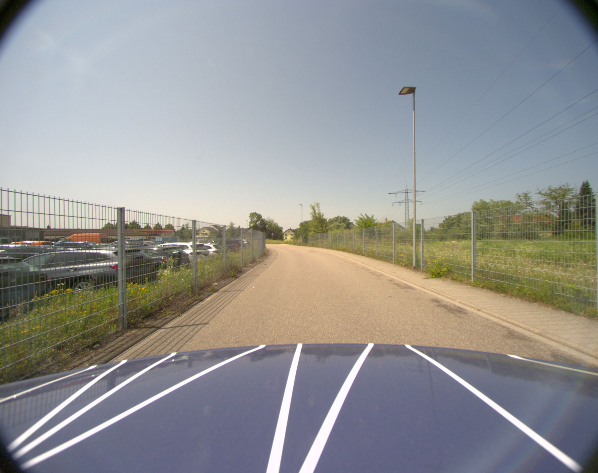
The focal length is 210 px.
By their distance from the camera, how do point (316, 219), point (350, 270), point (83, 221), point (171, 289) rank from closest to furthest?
point (83, 221) < point (171, 289) < point (350, 270) < point (316, 219)

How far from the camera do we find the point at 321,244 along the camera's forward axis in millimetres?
29593

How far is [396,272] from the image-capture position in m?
8.99

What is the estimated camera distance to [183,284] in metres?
5.68

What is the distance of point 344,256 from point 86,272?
49.7 feet

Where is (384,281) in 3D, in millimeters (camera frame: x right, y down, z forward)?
(3025, 1514, 7533)

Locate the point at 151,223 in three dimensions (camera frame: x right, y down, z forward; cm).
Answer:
(-304, -30, 429)

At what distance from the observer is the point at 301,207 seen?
3944 cm

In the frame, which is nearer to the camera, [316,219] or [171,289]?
[171,289]

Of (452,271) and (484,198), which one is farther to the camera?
(484,198)

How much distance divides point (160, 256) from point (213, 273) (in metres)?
3.24

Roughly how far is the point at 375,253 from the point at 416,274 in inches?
224

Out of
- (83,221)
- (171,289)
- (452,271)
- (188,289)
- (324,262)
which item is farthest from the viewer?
(324,262)

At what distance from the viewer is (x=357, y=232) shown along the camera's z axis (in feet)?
102

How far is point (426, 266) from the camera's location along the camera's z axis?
8.43 meters

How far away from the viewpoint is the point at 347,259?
15.0 metres

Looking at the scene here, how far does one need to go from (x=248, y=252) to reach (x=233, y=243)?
290 cm

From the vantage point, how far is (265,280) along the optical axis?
8271 mm

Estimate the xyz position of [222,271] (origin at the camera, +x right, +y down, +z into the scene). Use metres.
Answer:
(-3.08, 1.31, 8.33)

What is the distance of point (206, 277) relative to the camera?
7078mm

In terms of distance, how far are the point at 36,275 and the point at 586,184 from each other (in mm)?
74219

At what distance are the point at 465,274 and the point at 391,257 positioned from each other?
6109mm

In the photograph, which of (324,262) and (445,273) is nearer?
(445,273)
